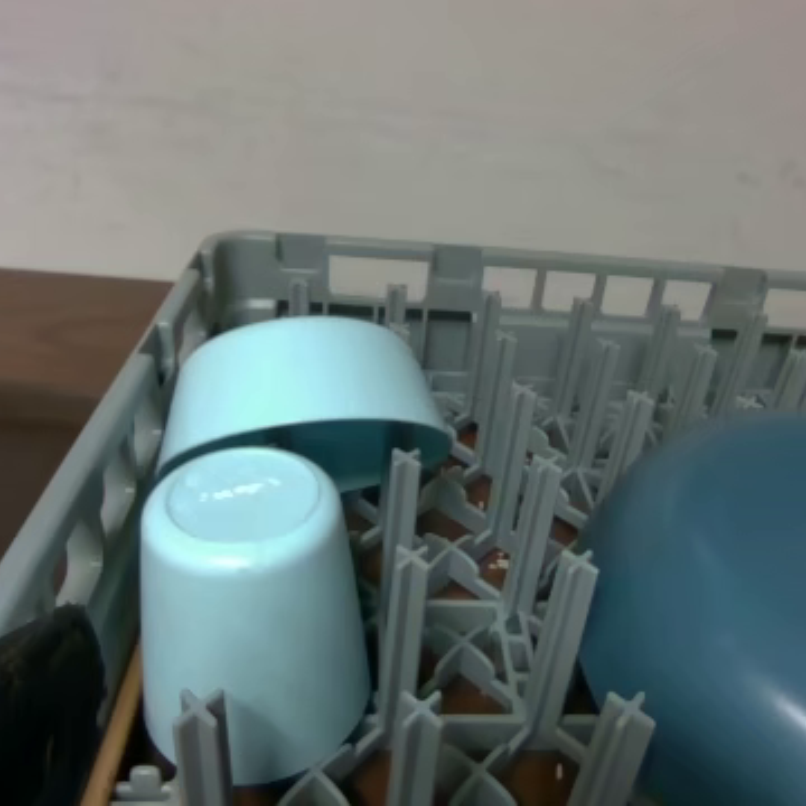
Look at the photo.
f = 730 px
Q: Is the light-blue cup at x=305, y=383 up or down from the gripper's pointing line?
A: Move down.
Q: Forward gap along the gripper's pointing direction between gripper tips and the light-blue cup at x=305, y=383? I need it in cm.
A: Looks like 16.1 cm.
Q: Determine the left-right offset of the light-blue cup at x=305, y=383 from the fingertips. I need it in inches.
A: It comes to 1.9 in left.
